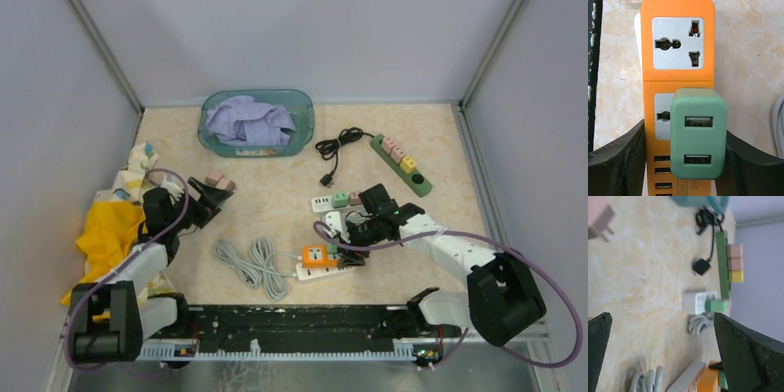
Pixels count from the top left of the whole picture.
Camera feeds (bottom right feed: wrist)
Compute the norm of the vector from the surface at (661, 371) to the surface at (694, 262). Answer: From the surface at (661, 371) to the surface at (694, 262) it is 27.8 cm.
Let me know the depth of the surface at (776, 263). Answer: The surface at (776, 263) lies at roughly 86.4 cm from the camera.
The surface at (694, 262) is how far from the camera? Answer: The distance between the lens and the surface at (694, 262) is 45.1 cm.
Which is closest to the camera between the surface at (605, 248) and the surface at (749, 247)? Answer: Comparing the surface at (605, 248) with the surface at (749, 247), the nearer to the camera is the surface at (605, 248).
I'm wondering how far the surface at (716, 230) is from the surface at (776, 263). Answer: The direct distance between the surface at (776, 263) and the surface at (716, 230) works out to 41.6 cm.
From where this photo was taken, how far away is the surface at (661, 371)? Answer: Looking through the camera, the surface at (661, 371) is about 26.2 cm away.
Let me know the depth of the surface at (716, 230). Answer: The surface at (716, 230) lies at roughly 59.7 cm from the camera.
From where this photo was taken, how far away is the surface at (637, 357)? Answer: The picture puts the surface at (637, 357) at a depth of 26.6 cm.
